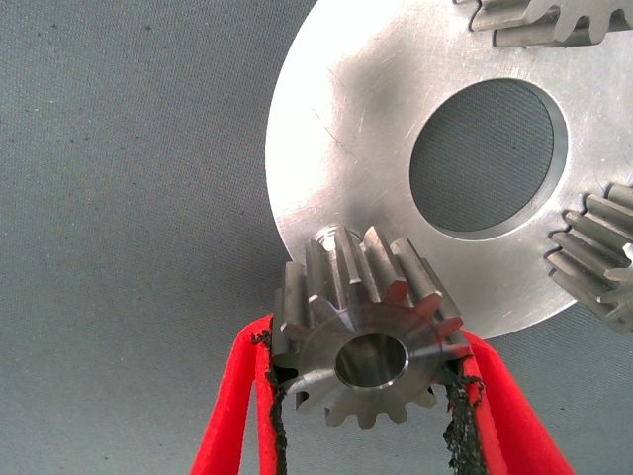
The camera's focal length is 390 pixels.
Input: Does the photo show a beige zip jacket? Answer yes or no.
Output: no
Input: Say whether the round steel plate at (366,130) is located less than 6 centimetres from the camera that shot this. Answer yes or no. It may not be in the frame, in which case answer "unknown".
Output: no
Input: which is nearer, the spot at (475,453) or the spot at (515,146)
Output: spot at (475,453)
